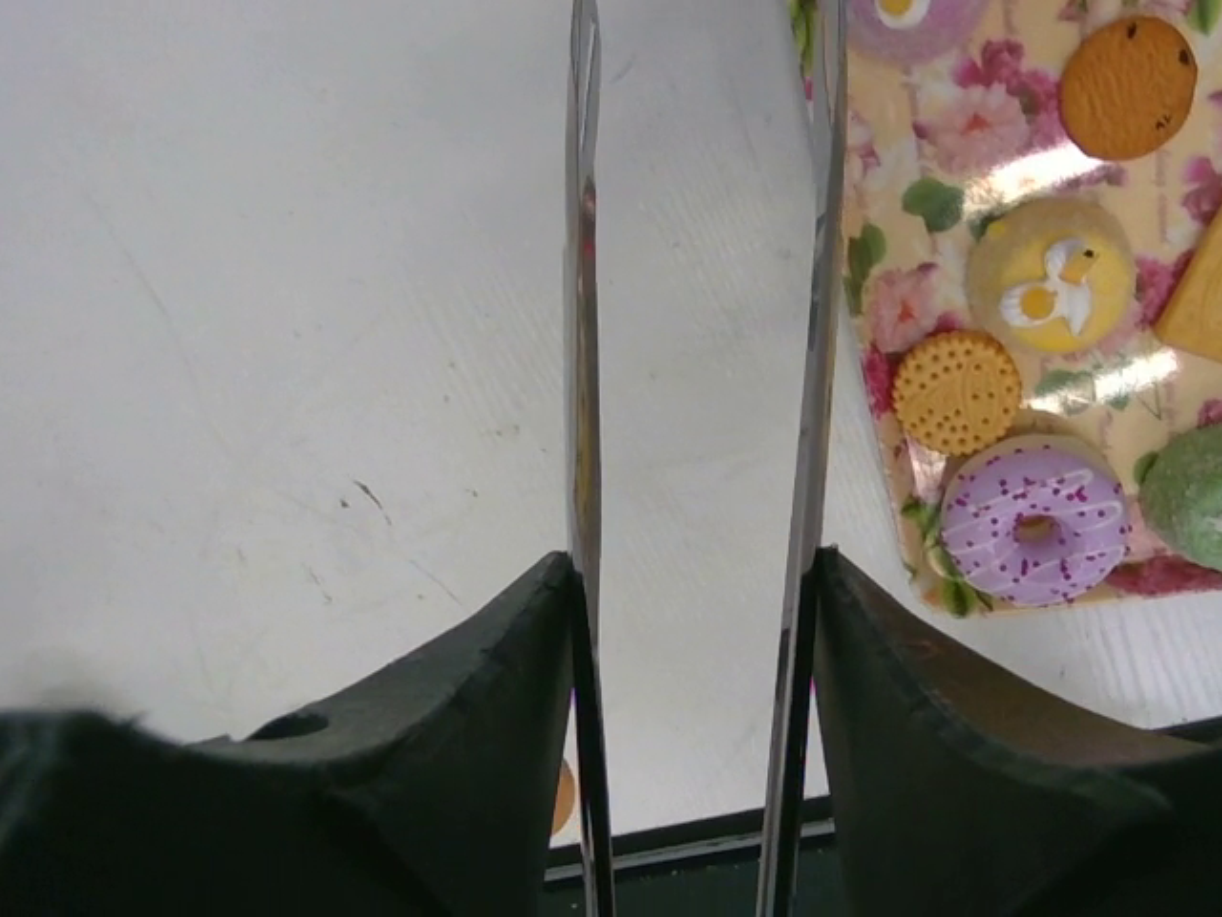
<question>Should the camera swing left or right to carry the pink donut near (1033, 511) away from the centre of the view?</question>
<answer>Left.</answer>
<question>If the arm reached for the image centre instead of the pink donut, which way would it be off from the pink donut, left or right?</question>
<answer>Left.</answer>
<question>Hooking the floral tray near (959, 148) and towing it rightward across the picture would take it which way, toward the centre or away from the centre?</question>
<answer>Away from the centre.</answer>
